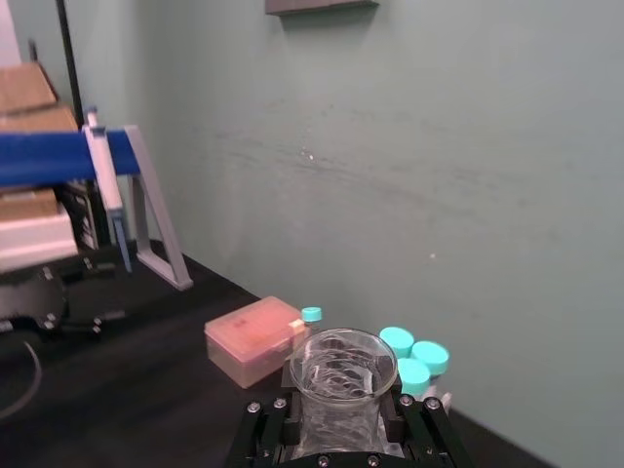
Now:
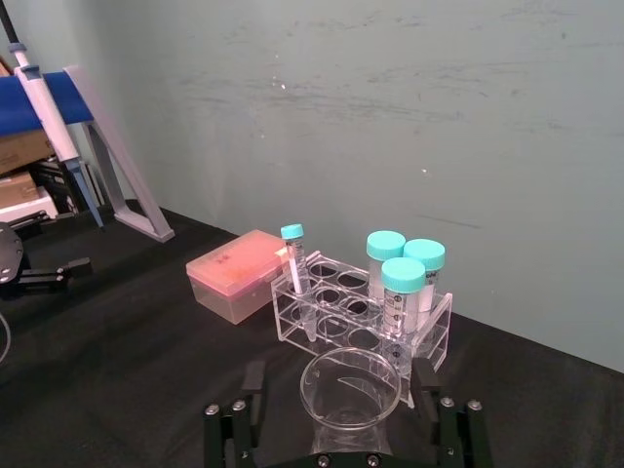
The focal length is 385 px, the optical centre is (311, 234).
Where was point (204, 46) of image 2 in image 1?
[243, 108]
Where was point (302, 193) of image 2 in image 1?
[314, 255]
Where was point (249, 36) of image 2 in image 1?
[286, 108]
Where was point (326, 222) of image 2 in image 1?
[333, 286]
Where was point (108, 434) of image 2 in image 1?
out of view
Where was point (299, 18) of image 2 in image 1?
[335, 102]
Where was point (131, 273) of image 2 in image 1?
[148, 319]
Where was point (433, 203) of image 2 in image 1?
[438, 287]
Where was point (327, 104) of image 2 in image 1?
[349, 181]
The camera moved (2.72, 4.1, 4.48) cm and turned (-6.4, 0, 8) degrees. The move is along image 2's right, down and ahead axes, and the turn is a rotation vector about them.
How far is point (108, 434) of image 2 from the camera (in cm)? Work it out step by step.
In image 1: out of view, so can't triangulate
Depth ~ 33.0 cm
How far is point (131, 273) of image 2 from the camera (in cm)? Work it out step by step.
In image 1: (148, 319)
Lens distortion: small
Without the rotation = (148, 319) rotated by (6.4, 0, -8) degrees = (162, 296)
Shift in x = 162 - 131 = 31 px
Pixels from centre = 162 - 311 = -149 px
Depth = (focal length * move right - pixels from centre * move ahead) / shift = (385 * 2.72 - (-149) * 4.48) / 31 = (1047.2 - (-667.52)) / 31 = 1714.72 / 31 = 55.3 cm
